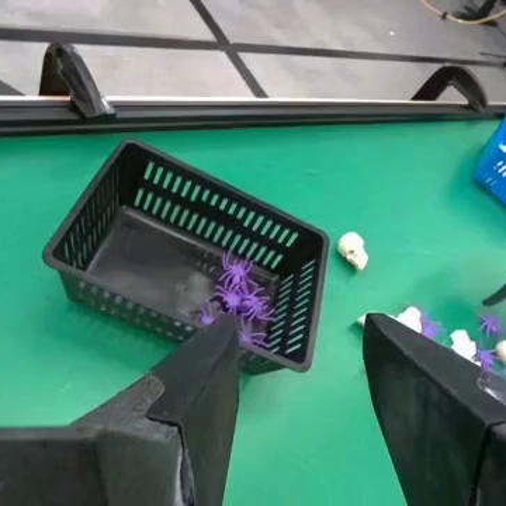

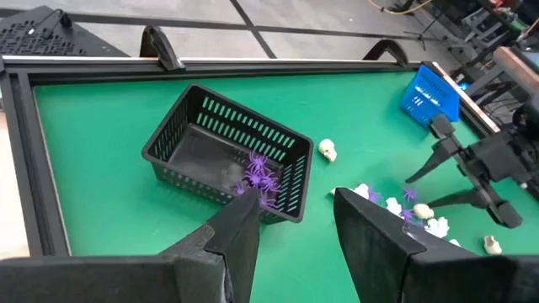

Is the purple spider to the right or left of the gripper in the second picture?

Right

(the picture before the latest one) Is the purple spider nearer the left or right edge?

Right

